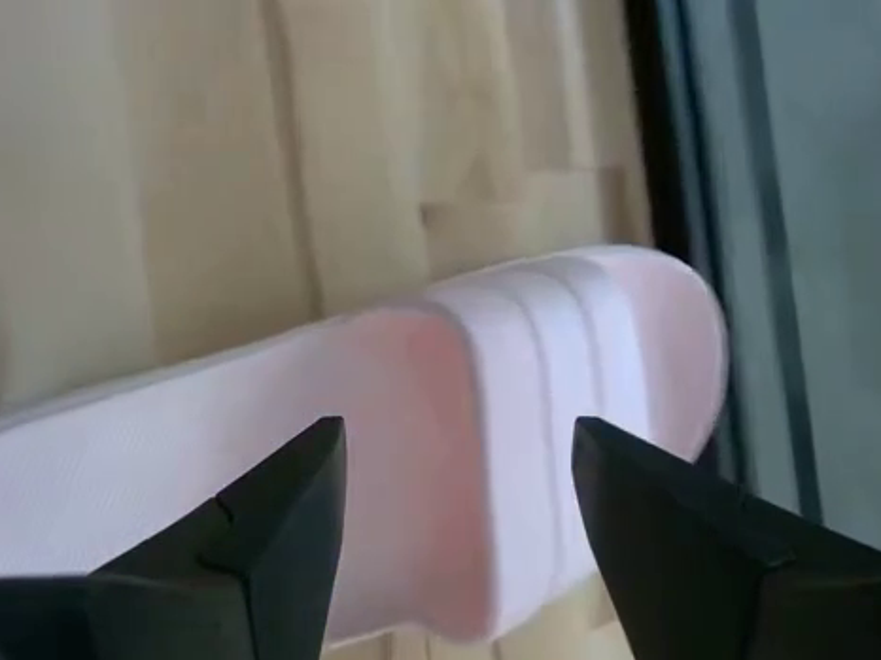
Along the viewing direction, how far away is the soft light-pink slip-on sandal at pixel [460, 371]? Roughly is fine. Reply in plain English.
From the viewpoint of this photo, the soft light-pink slip-on sandal at pixel [460, 371] is 145 millimetres away.
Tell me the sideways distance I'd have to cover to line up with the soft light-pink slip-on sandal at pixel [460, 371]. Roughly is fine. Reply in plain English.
To line the gripper up with the soft light-pink slip-on sandal at pixel [460, 371], it needs to move 1 millimetre left.
